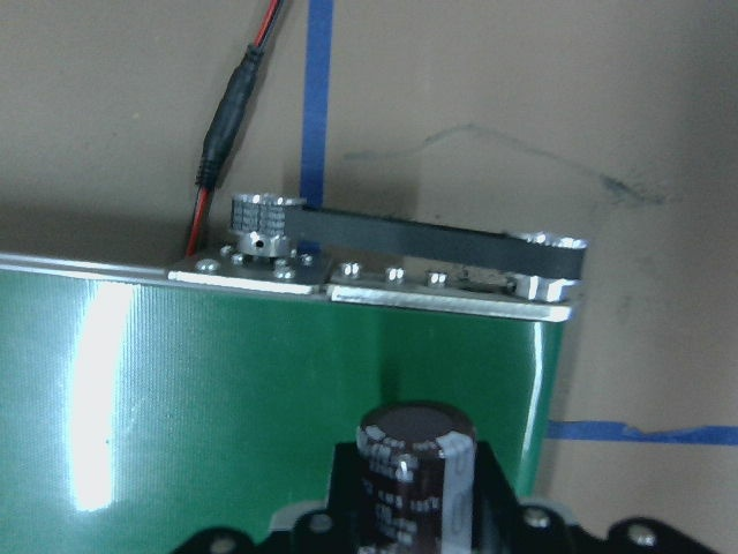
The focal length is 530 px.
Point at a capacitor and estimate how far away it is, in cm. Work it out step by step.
Position in the image: (416, 444)
Edges: (361, 477), (473, 477)
Size in the image = 473 - 361 = 112 px
True size ≈ 2.8 cm
Distance from the camera = focal length * true size / size in the image = 530 * 2.8 / 112 = 13.2 cm
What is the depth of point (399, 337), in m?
0.164
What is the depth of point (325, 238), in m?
0.176
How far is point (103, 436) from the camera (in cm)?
16.9
